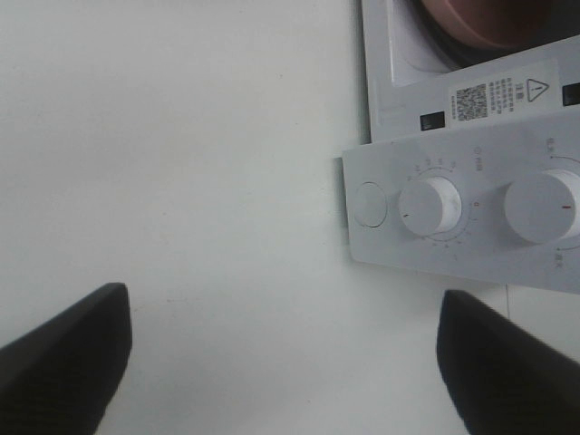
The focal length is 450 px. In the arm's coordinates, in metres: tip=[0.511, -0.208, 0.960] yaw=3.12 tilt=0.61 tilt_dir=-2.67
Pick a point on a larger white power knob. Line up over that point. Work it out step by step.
Larger white power knob: at (540, 206)
Going straight down, the gripper lands at: (122, 236)
Offset right in the picture ≈ 0.163 m
Offset up in the picture ≈ 0.028 m
Picture right, in the arm's axes = (cos(yaw), sin(yaw)) = (cos(3.12), sin(3.12)) = (-1.000, 0.022)
Picture up, in the arm's axes = (-sin(yaw), cos(yaw)) = (-0.022, -1.000)
Move = offset right × picture right + offset up × picture up = 0.163 × (-1.000, 0.022) + 0.028 × (-0.022, -1.000) = (-0.164, -0.024) m
New position = tip + move = (0.511, -0.208) + (-0.164, -0.024) = (0.347, -0.232) m
Length of the move = √((-0.164)² + (-0.024)²) = 0.166 m
Lined up already (within 0.02 m)? 0.166 ≥ 0.02, so no
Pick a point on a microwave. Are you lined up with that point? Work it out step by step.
Microwave: at (462, 189)
Going straight down, the gripper lands at: (122, 236)
Offset right in the picture ≈ 0.177 m
Offset up in the picture ≈ 0.032 m
Picture right, in the arm's axes = (cos(yaw), sin(yaw)) = (cos(3.12), sin(3.12)) = (-1.000, 0.022)
Picture up, in the arm's axes = (-sin(yaw), cos(yaw)) = (-0.022, -1.000)
Move = offset right × picture right + offset up × picture up = 0.177 × (-1.000, 0.022) + 0.032 × (-0.022, -1.000) = (-0.178, -0.028) m
New position = tip + move = (0.511, -0.208) + (-0.178, -0.028) = (0.333, -0.236) m
Length of the move = √((-0.178)² + (-0.028)²) = 0.180 m
Lined up (within 0.02 m)? 0.180 ≥ 0.02, so no
